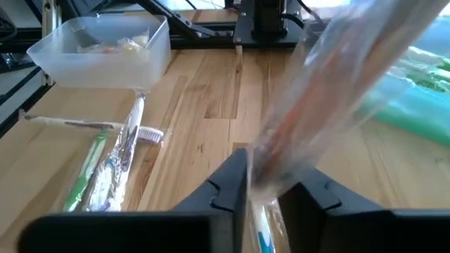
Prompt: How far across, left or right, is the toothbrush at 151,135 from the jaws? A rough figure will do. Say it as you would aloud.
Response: Left by one hundred twenty-one millimetres.

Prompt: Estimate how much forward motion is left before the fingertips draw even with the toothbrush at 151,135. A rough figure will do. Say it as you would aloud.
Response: One hundred eighty-five millimetres.

